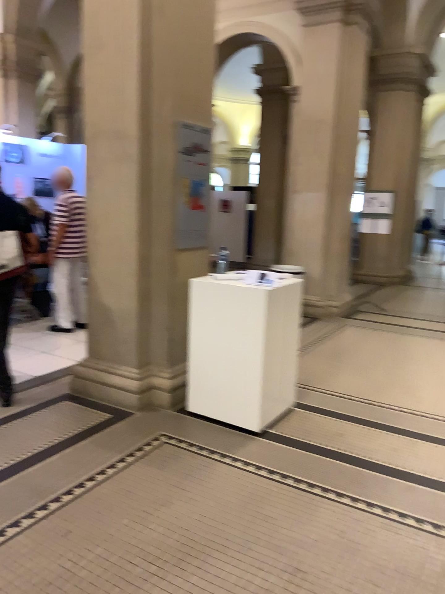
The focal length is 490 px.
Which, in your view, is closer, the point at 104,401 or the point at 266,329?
the point at 266,329

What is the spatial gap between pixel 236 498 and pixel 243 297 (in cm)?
122

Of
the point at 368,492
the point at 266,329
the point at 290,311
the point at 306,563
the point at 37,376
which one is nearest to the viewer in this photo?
the point at 306,563

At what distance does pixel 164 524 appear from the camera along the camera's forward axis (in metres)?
2.34

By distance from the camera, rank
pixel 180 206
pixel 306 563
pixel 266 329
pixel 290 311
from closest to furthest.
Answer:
pixel 306 563 → pixel 266 329 → pixel 290 311 → pixel 180 206

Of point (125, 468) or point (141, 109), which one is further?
point (141, 109)

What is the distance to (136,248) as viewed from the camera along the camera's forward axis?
140 inches

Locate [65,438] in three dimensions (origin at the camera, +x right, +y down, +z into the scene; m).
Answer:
(-1.02, 0.92, 3.17)

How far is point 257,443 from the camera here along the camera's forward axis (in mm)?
3199

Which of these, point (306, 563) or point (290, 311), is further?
point (290, 311)

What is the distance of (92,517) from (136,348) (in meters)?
1.46

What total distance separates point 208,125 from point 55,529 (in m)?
2.86

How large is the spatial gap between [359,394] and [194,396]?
1.44m

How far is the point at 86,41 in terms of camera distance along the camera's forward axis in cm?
353

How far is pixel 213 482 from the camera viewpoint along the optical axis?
272cm

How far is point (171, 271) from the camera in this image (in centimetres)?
365

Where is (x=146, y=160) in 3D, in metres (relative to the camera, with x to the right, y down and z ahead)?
(-0.55, -0.95, 3.48)

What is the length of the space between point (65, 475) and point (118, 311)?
1.32 m

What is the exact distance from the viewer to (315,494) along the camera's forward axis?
2.64 metres

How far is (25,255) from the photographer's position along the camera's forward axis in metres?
3.62

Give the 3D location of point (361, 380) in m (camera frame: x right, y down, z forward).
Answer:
(1.23, 0.76, 4.41)

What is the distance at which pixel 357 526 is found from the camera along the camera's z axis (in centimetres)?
238

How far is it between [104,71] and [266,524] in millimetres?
3075
